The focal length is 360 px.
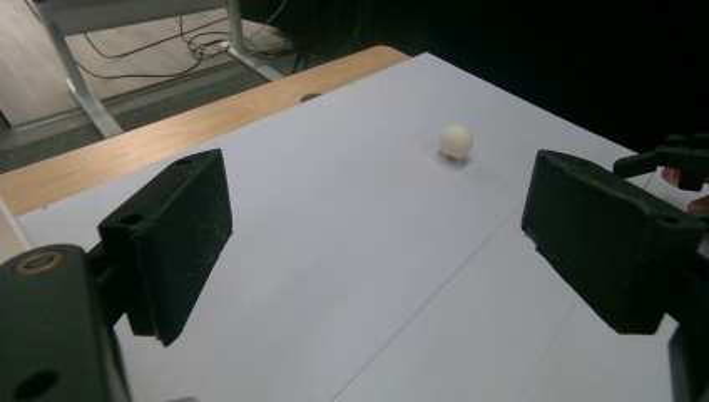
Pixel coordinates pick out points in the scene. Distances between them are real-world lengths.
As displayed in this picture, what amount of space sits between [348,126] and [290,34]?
1.747 metres

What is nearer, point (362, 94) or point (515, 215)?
point (515, 215)

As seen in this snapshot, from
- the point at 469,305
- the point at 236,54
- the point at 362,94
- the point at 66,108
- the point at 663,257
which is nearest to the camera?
the point at 663,257

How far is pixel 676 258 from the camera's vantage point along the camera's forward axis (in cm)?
6.5

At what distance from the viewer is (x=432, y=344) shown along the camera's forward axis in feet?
0.907

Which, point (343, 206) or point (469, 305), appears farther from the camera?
point (343, 206)

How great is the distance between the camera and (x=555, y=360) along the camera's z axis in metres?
0.280

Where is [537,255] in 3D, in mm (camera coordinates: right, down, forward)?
(180, 53, 355)

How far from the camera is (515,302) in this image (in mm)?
313

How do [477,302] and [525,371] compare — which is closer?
[525,371]

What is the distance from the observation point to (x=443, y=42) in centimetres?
141.6

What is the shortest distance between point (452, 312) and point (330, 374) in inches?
4.41

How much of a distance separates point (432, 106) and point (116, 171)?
41.6cm

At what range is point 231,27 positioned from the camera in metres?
1.925

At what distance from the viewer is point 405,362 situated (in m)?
0.264

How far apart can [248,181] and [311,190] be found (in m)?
0.067

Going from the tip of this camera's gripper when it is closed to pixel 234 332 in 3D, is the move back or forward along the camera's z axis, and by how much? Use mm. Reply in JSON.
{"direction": "forward", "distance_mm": 156}

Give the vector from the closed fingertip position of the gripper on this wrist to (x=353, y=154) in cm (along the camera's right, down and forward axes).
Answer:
(-0.5, -5.0, 32.2)

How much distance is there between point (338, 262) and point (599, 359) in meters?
0.223

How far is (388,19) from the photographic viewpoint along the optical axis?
1.565 meters

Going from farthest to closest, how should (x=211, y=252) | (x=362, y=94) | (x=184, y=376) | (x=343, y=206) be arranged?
(x=362, y=94), (x=343, y=206), (x=184, y=376), (x=211, y=252)

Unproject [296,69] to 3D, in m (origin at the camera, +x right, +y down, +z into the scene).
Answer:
(-0.317, -0.726, 2.001)

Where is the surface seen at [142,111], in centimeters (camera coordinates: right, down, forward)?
(-94.0, -39.9, 160.6)

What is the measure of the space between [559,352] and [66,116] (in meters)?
1.915

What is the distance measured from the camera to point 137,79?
178.7 centimetres

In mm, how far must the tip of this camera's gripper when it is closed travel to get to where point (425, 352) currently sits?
207

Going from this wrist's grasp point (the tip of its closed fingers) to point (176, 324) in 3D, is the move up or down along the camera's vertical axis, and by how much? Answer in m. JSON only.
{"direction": "down", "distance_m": 0.030}
